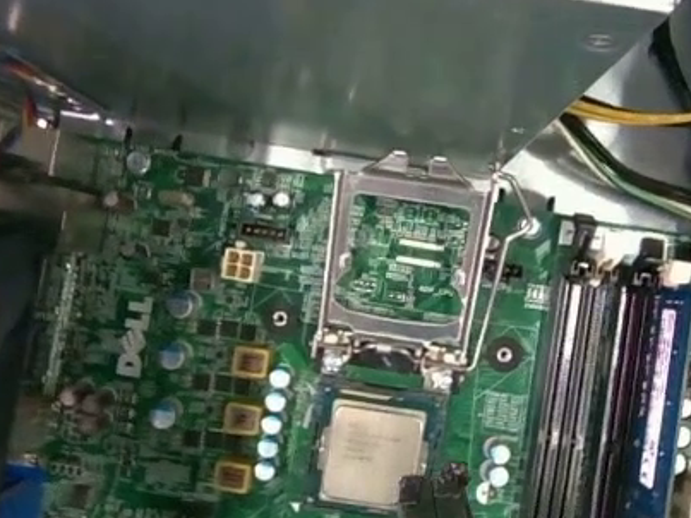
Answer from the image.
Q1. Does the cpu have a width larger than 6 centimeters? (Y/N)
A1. N

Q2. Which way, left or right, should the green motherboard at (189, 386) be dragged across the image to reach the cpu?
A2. right

